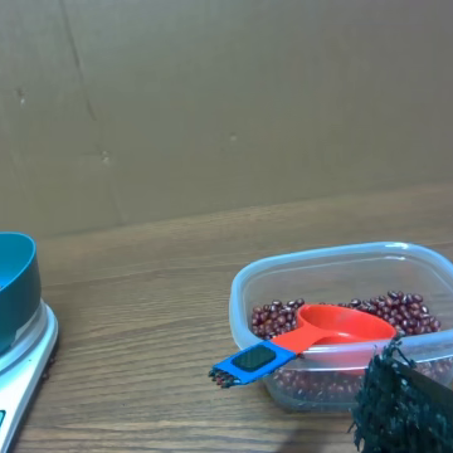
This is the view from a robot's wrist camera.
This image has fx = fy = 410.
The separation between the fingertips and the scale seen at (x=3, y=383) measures 12.0 inches.
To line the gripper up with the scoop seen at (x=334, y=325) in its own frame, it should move 4.5 inches right and 4.3 inches down.
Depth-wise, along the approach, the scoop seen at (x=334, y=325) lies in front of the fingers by 6.2 inches.
